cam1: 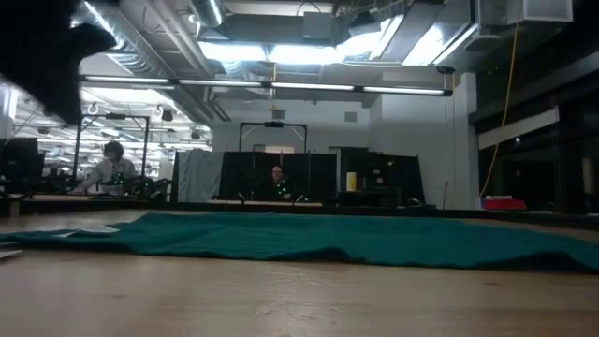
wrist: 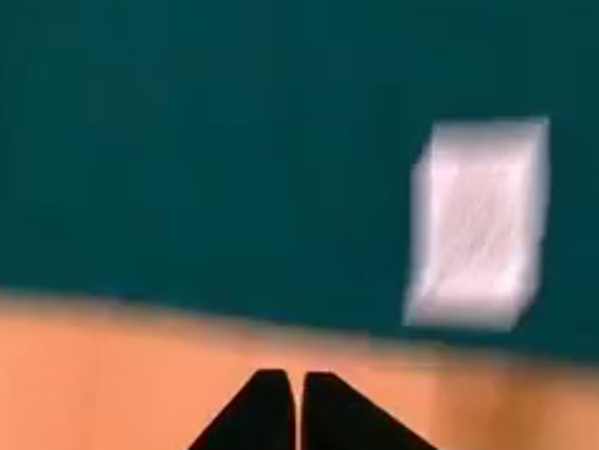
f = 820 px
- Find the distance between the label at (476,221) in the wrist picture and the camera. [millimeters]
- Approximately 191 millimeters.
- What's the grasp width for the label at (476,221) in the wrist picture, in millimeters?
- Approximately 29 millimeters.
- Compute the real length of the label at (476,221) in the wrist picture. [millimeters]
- Approximately 48 millimeters.
